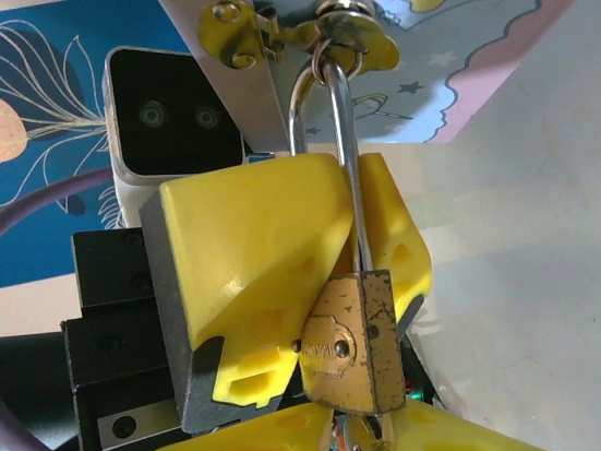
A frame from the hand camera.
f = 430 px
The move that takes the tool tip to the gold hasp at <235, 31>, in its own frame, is 0.02m left, 0.08m up and 0.02m forward.
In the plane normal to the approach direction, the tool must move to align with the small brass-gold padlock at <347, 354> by 0.00m left and 0.02m up.
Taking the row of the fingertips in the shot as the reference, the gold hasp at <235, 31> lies above it.
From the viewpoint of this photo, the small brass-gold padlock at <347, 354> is 0.08m away.
